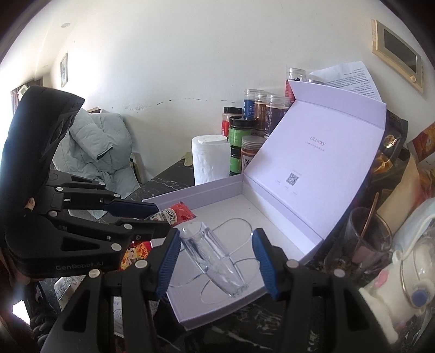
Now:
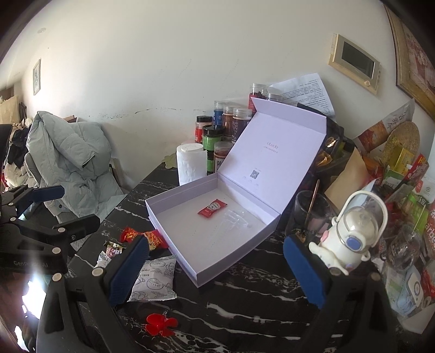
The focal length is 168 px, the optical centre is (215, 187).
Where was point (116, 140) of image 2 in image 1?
[138, 134]
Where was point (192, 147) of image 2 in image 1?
[212, 138]
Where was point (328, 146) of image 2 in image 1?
[387, 146]
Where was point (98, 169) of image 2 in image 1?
[117, 162]
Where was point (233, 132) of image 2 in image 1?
[267, 125]
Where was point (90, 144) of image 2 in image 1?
[110, 135]
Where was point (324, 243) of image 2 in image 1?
[380, 290]
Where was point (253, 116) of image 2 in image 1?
[291, 106]
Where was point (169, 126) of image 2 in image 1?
[194, 119]
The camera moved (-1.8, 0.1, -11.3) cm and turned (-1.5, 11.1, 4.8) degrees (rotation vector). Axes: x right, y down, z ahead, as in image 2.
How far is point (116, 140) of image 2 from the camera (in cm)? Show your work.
Match in image 1: (138, 134)
Lens distortion: too large to triangulate
Depth ≈ 80.8 cm
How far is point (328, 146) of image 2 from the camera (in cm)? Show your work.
Match in image 1: (387, 146)
Lens distortion: too large to triangulate
Depth ≈ 33.0 cm
